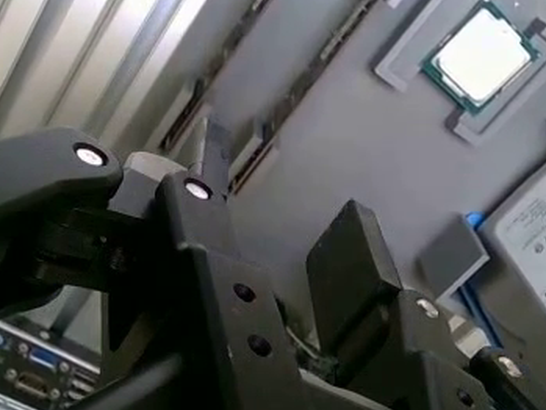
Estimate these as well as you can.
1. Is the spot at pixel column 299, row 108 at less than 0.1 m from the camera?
No
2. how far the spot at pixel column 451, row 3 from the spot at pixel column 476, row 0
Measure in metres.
Roughly 0.010 m.
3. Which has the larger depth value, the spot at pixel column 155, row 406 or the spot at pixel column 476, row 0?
The spot at pixel column 476, row 0 lies farther out.
